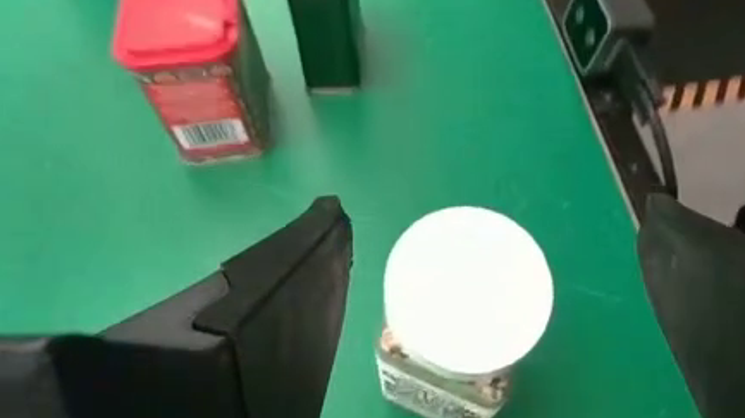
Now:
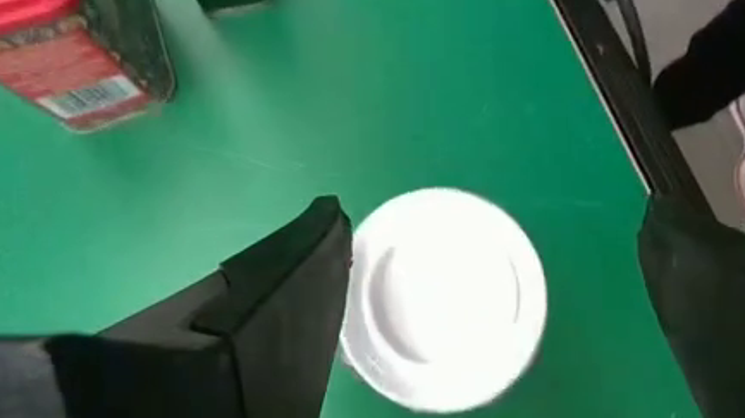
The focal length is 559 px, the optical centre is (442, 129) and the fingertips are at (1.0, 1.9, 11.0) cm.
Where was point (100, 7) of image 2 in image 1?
[240, 67]
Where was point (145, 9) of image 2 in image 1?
[264, 79]
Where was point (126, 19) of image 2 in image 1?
[252, 82]
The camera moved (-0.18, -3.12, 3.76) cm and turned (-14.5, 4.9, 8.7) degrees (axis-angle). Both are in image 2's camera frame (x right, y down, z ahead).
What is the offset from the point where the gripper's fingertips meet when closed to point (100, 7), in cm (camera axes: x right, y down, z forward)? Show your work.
In image 1: (240, 67)
Lens distortion: small
Without the rotation = (240, 67) rotated by (14.5, -4.9, -8.7) degrees = (151, -49)
Shift in y = -49 - 7 = -56 px
Pixels from centre = -49 - 129 = -178 px
Depth = (focal length * move down - pixels from centre * move ahead) / shift = (559 * (-3.12) - (-178) * 3.76) / (-56) = (-1744.08 - (-669.28)) / (-56) = -1074.8 / (-56) = 19.2 cm
Right of the camera = (x - centre x) * depth / focal length = (100 - 442) * 19.2 / 559 = -11.7 cm
Down from the camera = (y - centre y) * depth / focal length = (7 - 129) * 19.2 / 559 = -4.2 cm
From the fingertips = (right, down, depth) - fingertips = (-11.7, -4.2, 19.2) - (1.0, 1.9, 11.0) = (-12.7, -6.1, 8.2) cm
Between the fingers? no
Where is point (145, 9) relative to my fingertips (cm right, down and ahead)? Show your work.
In image 1: (264, 79)
Lens distortion: small
Without the rotation = (264, 79) rotated by (14.5, -4.9, -8.7) degrees = (181, -39)
Shift in y = -39 - 9 = -48 px
Pixels from centre = -39 - 129 = -168 px
Depth = (focal length * move down - pixels from centre * move ahead) / shift = (559 * (-3.12) - (-168) * 3.76) / (-48) = (-1744.08 - (-631.68)) / (-48) = -1112.4 / (-48) = 23.2 cm
Right of the camera = (x - centre x) * depth / focal length = (145 - 442) * 23.2 / 559 = -12.3 cm
Down from the camera = (y - centre y) * depth / focal length = (9 - 129) * 23.2 / 559 = -5.0 cm
From the fingertips = (right, down, depth) - fingertips = (-12.3, -5.0, 23.2) - (1.0, 1.9, 11.0) = (-13.3, -6.9, 12.2) cm
Between the fingers? no
